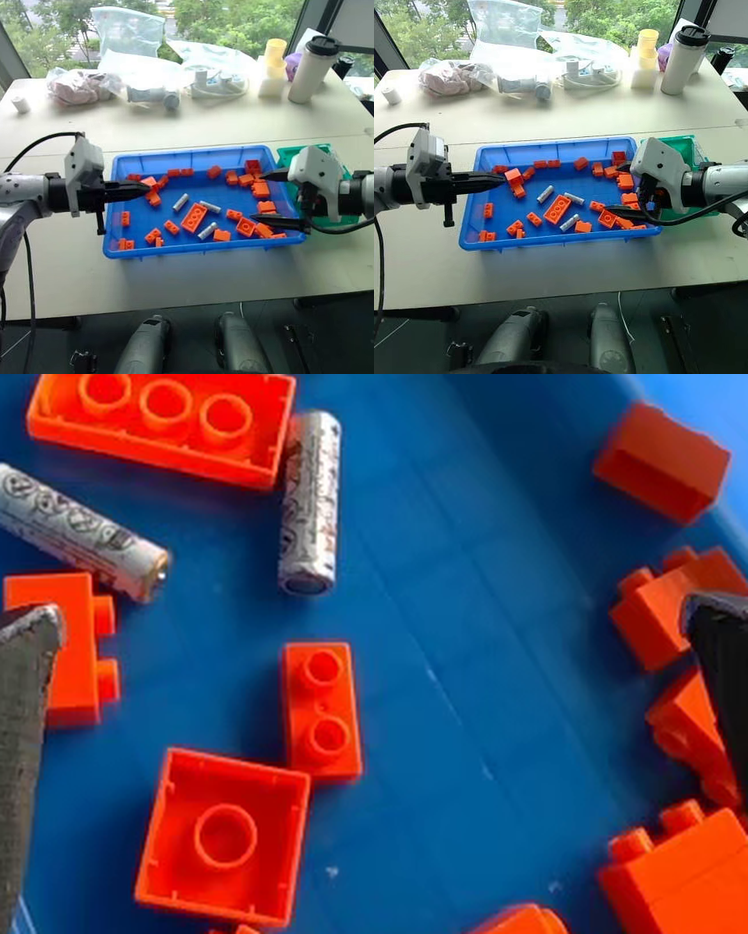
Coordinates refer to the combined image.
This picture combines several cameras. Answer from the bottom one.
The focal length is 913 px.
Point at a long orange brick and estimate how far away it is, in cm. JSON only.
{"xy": [157, 405], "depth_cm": 21.2}
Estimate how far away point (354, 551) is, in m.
0.214
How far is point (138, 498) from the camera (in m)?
0.210
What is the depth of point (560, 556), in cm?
22.4
